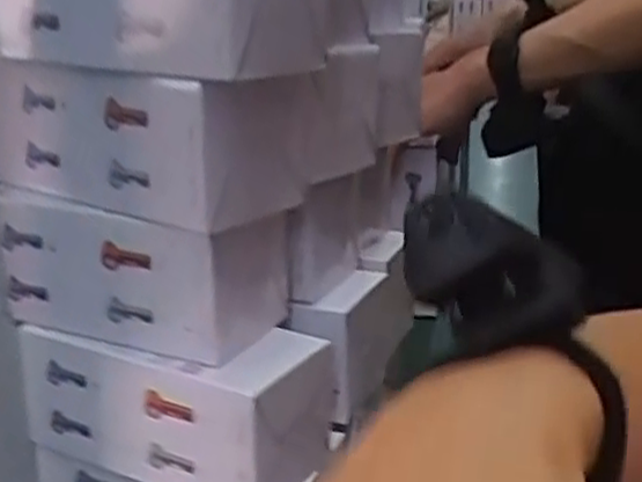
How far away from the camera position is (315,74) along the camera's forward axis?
15.79 inches

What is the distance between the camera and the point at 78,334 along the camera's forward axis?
456 millimetres

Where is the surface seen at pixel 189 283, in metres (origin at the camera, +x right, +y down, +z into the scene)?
(-0.063, 0.020, 0.415)

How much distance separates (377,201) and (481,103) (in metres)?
0.194

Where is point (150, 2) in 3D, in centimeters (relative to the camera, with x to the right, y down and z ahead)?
(-7.3, -10.2, 37.2)

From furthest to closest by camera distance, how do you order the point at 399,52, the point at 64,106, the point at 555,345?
the point at 399,52, the point at 64,106, the point at 555,345

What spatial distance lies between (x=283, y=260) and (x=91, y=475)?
16.4 cm

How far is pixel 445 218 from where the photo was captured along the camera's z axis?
231 millimetres

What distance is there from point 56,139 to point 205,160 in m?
0.102

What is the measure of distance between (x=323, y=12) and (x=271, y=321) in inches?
6.58

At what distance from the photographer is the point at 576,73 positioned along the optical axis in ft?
2.107

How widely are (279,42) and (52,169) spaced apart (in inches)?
5.82

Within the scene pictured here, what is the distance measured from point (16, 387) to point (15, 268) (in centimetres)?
6.4

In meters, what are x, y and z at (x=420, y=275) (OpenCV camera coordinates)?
(0.028, 0.010, 0.241)

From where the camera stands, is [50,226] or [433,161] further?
[433,161]

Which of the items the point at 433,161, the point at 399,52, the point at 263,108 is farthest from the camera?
the point at 433,161

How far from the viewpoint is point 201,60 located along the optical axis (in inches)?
14.12

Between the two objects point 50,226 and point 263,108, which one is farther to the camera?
point 50,226

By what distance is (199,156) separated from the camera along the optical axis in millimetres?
380

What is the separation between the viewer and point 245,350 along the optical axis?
1.447 ft

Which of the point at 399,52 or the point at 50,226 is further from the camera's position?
the point at 399,52

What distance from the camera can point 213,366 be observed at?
42.6cm

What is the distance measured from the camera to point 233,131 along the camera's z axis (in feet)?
1.244
